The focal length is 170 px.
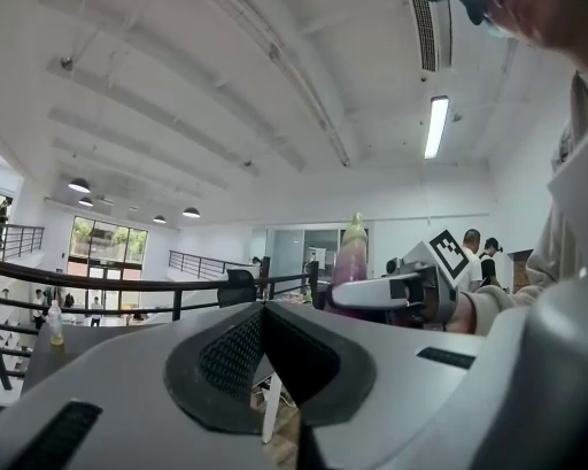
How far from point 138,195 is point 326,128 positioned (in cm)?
704.0

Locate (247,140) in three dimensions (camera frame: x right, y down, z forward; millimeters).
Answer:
(-969, -2050, 3308)

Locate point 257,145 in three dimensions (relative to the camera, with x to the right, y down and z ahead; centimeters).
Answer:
(-76.5, -199.3, 345.3)

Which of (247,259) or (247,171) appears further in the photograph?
(247,259)

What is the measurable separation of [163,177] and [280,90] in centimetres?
485.8

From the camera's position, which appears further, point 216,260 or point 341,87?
point 216,260

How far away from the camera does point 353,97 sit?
6.516ft

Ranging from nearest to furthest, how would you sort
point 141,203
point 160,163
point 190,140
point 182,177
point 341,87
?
point 341,87 → point 190,140 → point 160,163 → point 182,177 → point 141,203

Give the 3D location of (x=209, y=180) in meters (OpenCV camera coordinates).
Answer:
(-2.586, -1.657, 4.733)

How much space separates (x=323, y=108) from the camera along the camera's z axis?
2.023m

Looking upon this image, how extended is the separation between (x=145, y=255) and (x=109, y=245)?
1.612m

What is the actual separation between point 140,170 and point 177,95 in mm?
3547

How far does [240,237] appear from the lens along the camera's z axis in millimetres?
5238

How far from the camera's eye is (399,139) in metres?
2.693

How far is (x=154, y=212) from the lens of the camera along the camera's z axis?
5.677 meters

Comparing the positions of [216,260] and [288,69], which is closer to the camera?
[288,69]

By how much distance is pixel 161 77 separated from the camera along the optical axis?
149.7 centimetres

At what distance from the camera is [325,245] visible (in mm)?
5537

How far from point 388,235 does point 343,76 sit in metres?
2.748

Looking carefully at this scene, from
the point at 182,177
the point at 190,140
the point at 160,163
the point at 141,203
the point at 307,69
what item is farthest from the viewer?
the point at 141,203

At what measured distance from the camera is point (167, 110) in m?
2.212

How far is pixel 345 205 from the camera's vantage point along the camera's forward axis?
3.658 metres

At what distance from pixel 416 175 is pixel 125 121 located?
609.7 centimetres
